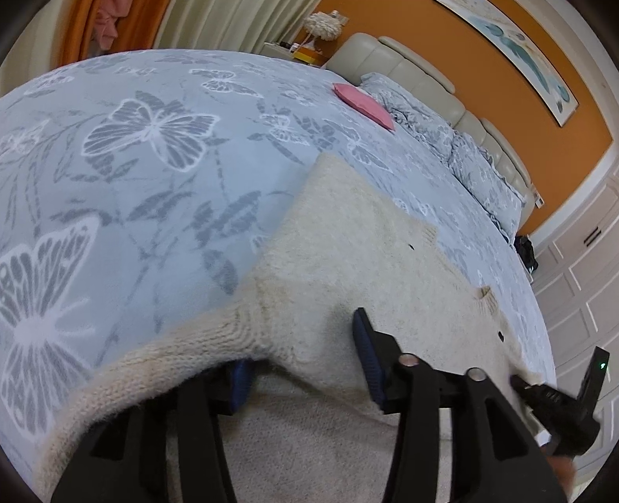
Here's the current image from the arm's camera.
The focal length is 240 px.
At what distance from the camera does the pillows at pixel (444, 135) appear, in inches? Roughly is fine.
The depth is 41 inches.
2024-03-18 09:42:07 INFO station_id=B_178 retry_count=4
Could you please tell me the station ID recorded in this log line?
B_178
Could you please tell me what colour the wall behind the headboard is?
The wall behind the headboard is orange.
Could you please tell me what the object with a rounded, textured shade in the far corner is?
A table lamp.
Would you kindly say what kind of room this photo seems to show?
It appears to show a bedroom.
From this vantage point, how far off is the spot at (208, 105), in inches? Roughly is fine.
Roughly 9 inches.
